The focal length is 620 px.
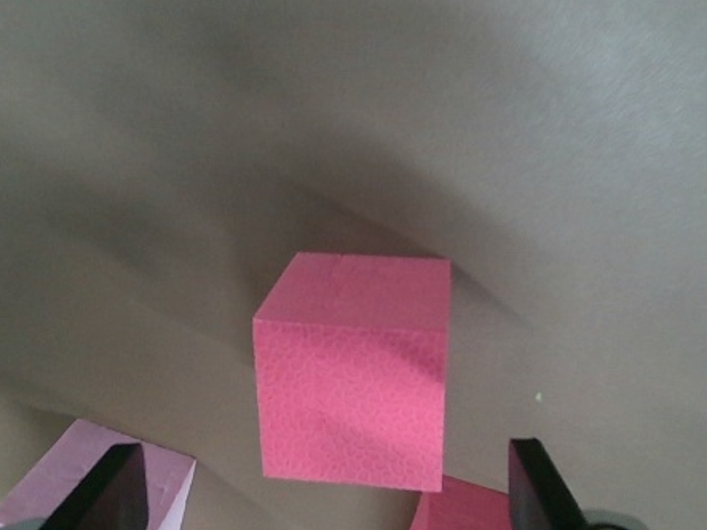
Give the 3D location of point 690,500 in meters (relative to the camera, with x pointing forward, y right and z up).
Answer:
(0.261, 0.142, -0.099)

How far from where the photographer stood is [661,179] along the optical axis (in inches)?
8.44

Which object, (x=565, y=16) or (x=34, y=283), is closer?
(x=565, y=16)

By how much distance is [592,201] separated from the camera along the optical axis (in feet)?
0.725

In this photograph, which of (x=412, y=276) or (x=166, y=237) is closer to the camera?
(x=412, y=276)

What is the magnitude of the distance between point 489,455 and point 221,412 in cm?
11.8

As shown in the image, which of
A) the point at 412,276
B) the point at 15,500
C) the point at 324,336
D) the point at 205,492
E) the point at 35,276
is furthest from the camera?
the point at 205,492

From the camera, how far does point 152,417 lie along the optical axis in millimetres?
285

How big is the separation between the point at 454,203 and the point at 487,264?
0.090 ft

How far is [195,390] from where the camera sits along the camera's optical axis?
0.905 ft

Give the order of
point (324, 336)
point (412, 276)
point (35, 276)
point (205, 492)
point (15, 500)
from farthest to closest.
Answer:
1. point (205, 492)
2. point (35, 276)
3. point (15, 500)
4. point (412, 276)
5. point (324, 336)

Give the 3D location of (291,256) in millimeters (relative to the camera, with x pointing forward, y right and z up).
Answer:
(246, -25, 4)

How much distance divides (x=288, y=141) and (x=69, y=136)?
8.7 cm

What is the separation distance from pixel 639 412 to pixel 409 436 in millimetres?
110

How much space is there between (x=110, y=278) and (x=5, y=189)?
0.181ft

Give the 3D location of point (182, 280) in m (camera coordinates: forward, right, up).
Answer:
(0.256, -0.070, -0.006)

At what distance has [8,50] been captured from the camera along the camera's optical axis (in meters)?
0.231

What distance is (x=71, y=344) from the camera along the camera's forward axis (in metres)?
0.276

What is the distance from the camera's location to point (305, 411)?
20.2 cm

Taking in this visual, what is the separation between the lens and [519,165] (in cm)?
22.0

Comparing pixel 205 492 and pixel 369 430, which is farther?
pixel 205 492

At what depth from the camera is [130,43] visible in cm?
22.3

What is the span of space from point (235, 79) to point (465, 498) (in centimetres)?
19.5
